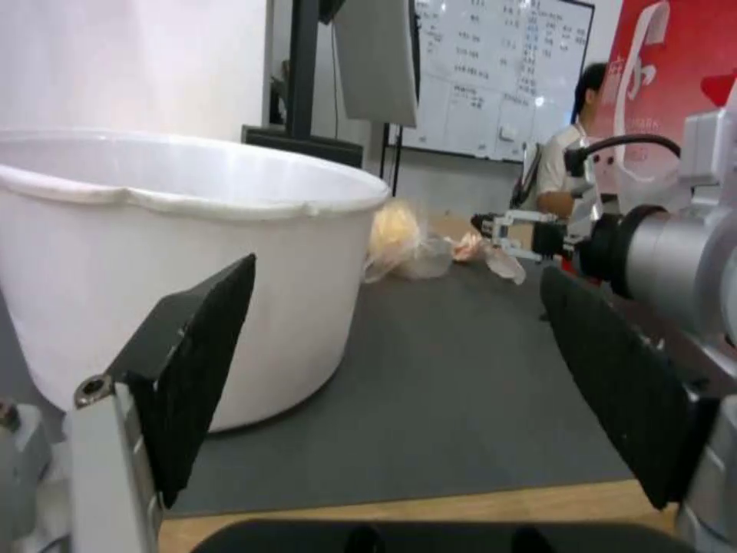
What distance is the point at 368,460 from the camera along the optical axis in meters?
0.187

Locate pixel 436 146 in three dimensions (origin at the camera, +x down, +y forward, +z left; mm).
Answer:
(-788, 2933, -541)

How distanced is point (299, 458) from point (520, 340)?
0.225 metres

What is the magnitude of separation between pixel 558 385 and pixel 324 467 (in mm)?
189

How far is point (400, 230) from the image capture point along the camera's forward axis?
42.5cm

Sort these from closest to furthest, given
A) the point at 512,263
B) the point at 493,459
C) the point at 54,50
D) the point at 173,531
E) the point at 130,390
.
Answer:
1. the point at 130,390
2. the point at 173,531
3. the point at 493,459
4. the point at 512,263
5. the point at 54,50

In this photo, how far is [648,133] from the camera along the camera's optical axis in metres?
0.377

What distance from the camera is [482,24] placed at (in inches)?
107.08

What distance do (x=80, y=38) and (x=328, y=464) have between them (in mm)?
764

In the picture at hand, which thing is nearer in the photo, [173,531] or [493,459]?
[173,531]

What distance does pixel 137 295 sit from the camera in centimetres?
14.3

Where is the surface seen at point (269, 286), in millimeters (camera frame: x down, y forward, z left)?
(2, 160, 42)

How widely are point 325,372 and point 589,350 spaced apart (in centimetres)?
14.8

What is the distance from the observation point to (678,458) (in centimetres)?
7.5

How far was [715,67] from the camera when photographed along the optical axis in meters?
0.319

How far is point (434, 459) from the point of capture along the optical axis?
19.4cm

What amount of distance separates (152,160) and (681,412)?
337mm

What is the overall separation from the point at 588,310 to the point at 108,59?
2.674 ft

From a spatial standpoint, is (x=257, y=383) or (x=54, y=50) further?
(x=54, y=50)

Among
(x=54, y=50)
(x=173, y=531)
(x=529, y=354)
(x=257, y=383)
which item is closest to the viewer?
(x=173, y=531)

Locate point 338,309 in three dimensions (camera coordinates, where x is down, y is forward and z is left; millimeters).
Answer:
(12, 205, 16)

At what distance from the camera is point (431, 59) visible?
2726mm

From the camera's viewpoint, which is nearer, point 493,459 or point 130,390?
point 130,390
